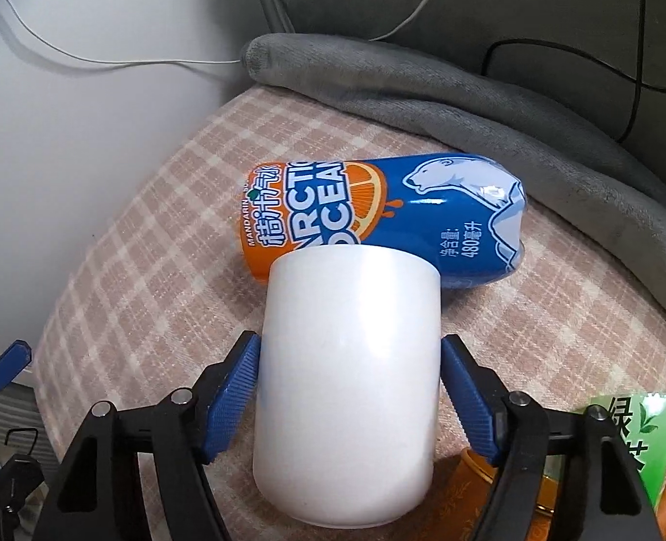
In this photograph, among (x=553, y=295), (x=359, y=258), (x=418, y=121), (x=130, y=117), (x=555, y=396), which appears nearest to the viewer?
(x=359, y=258)

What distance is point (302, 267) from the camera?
0.098 m

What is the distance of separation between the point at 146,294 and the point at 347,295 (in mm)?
175

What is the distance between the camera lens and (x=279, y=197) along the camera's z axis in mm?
121

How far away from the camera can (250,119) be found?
250mm

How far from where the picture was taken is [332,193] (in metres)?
0.117

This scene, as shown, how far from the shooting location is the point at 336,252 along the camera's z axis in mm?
95

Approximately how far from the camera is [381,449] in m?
0.075

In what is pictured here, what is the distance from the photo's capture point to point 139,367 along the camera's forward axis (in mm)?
167

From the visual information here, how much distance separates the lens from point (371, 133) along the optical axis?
0.211 m

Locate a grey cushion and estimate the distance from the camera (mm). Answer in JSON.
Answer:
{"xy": [491, 100], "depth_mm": 151}

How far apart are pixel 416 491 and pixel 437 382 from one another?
40 mm

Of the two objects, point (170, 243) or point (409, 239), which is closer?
point (409, 239)

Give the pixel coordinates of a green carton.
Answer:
(646, 434)

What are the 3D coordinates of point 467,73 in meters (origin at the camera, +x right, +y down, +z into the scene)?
(0.090, -0.134, 0.156)

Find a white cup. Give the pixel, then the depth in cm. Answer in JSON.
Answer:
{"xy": [348, 381], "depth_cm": 8.1}

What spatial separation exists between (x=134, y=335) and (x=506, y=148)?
0.283 m

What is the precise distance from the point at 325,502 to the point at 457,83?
0.230 m

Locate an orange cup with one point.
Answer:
(452, 519)

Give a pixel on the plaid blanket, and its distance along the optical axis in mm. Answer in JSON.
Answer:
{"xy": [152, 289], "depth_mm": 191}

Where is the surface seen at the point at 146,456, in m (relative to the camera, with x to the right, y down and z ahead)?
(-0.125, 0.124, 0.141)

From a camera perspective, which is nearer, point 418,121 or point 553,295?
point 553,295
